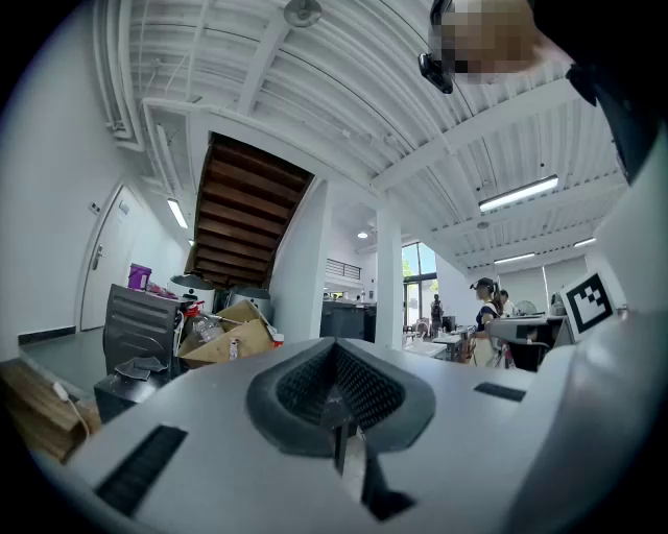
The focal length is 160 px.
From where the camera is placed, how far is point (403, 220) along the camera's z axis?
2.33 m

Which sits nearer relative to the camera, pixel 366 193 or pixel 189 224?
pixel 366 193

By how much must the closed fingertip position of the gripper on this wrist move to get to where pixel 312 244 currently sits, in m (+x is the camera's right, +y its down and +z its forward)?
(-0.230, -0.265, 1.506)

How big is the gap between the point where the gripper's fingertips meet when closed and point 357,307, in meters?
1.54

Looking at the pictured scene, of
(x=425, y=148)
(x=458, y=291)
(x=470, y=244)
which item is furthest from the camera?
(x=458, y=291)

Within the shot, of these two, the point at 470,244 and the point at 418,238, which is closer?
the point at 418,238

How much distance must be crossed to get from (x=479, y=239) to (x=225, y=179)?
4.82m

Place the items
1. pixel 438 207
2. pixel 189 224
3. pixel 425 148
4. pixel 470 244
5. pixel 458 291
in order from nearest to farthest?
pixel 425 148 < pixel 438 207 < pixel 189 224 < pixel 470 244 < pixel 458 291

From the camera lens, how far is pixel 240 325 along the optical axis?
0.78m

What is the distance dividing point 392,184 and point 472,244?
3.03 m

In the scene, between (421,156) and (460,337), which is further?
(460,337)

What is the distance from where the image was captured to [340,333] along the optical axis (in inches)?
57.52

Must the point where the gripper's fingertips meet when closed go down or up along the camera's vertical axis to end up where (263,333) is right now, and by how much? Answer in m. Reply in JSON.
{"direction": "down", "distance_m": 0.350}

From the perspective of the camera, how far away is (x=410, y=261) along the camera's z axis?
4908mm

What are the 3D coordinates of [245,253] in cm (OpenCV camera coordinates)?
(-136.9, -17.0, 225.7)

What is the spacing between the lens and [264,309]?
179.2cm

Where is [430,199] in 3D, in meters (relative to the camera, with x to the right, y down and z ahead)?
(1.471, -0.996, 2.081)

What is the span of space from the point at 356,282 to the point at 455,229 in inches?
127.97

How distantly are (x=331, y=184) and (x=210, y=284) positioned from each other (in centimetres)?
180.3

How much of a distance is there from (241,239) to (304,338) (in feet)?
5.52

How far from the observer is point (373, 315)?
187.6 cm

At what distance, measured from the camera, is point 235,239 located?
2.13m

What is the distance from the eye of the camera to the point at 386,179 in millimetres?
1729

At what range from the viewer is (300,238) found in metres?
2.00

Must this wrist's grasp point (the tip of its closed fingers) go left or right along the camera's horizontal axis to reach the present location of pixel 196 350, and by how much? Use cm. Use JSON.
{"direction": "left", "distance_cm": 75.6}

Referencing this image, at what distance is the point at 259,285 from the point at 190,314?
2014 millimetres

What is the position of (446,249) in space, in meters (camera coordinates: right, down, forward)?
(2.721, -0.367, 3.341)
